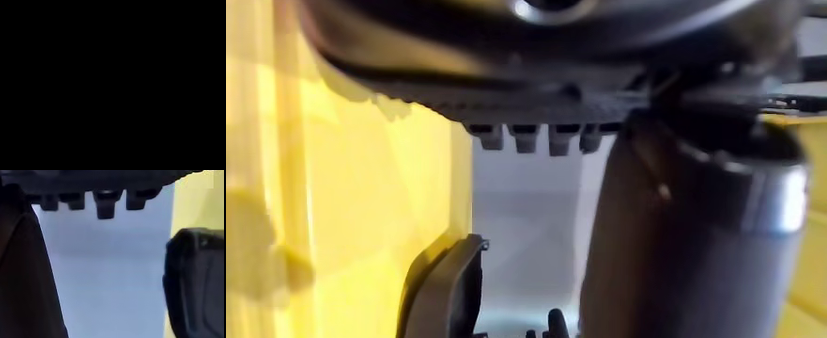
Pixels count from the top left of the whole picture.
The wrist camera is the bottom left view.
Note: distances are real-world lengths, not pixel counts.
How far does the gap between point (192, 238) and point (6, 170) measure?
0.440ft

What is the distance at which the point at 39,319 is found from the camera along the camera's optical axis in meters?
0.069

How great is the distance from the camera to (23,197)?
6.8 cm

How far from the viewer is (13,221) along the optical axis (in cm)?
5.8

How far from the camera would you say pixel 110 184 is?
0.083 m

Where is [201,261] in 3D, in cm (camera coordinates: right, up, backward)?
(4.8, -0.3, -14.9)

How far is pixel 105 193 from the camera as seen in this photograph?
99 millimetres

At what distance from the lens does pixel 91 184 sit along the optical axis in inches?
3.19

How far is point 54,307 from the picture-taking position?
83mm

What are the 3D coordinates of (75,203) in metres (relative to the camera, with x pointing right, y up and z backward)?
(-0.016, 0.022, -0.106)

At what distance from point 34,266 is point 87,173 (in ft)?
0.105

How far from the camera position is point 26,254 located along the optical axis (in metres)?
0.063

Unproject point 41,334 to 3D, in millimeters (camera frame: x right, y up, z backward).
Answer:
(-20, -23, -69)

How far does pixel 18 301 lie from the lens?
5.8cm
